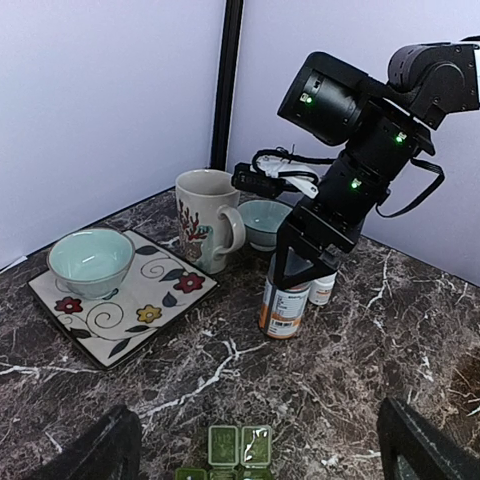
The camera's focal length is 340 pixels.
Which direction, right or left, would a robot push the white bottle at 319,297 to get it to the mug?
left
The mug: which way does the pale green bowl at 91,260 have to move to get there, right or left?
right
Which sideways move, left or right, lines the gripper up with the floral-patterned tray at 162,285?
left
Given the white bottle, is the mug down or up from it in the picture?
up
